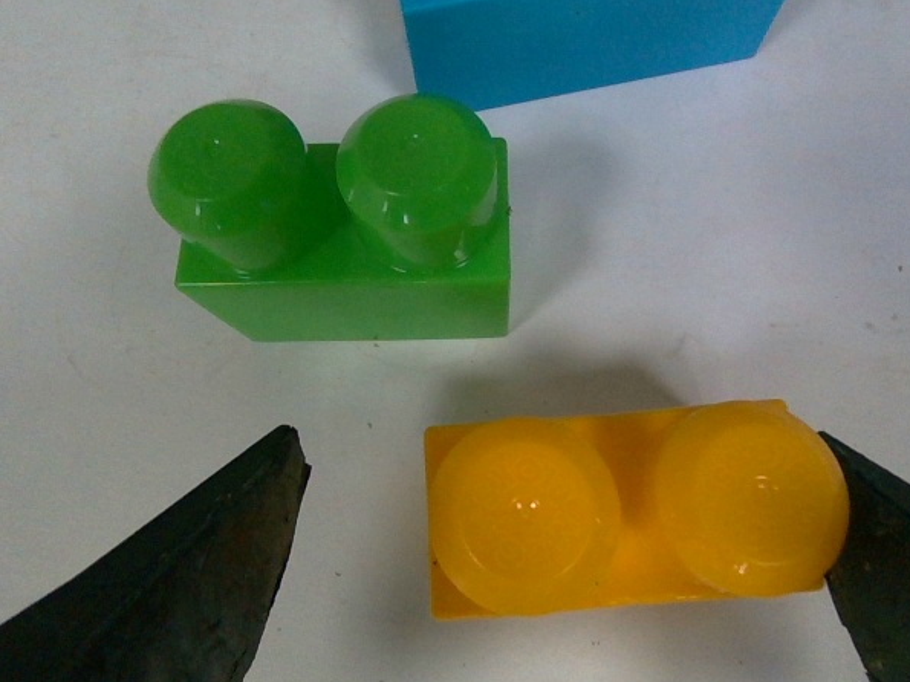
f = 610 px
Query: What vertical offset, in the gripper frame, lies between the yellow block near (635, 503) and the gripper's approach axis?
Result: Should be 0.2 centimeters down.
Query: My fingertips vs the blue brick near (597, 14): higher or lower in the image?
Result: In the image, the fingertips appear lower than the blue brick near (597, 14).
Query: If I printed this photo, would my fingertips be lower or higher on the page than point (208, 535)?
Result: The fingertips are higher in the photo.
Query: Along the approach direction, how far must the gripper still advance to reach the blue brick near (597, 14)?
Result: Roughly 8.1 centimeters ahead of the tips.
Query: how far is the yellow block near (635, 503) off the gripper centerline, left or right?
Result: Around 1.3 centimeters to the right.
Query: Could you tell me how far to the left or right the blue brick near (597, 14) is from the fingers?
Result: Close to 1.6 centimeters to the right.
